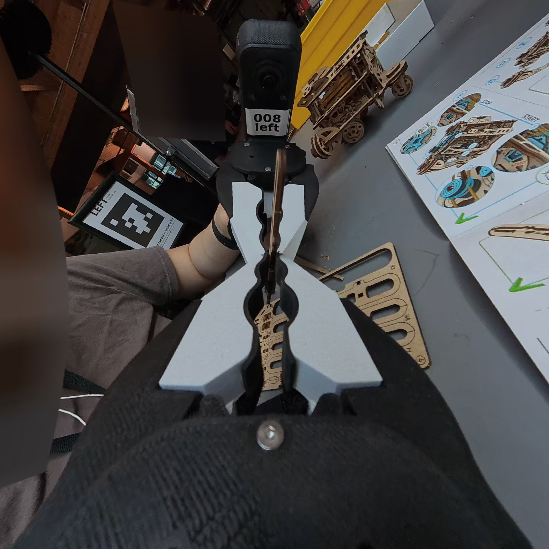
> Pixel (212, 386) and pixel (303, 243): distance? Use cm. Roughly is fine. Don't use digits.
Twenty-three centimetres.
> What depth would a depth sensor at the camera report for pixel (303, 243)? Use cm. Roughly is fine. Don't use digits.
Twenty-eight centimetres.
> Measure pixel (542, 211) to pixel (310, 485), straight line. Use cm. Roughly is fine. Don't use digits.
Sixteen centimetres.
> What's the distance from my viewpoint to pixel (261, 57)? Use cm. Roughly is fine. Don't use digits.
Sixteen centimetres.
